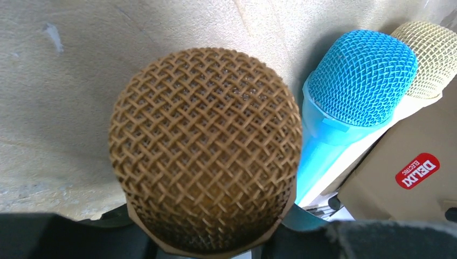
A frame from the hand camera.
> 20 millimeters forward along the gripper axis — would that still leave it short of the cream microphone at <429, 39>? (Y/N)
Y
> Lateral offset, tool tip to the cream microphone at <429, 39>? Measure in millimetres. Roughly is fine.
right 117
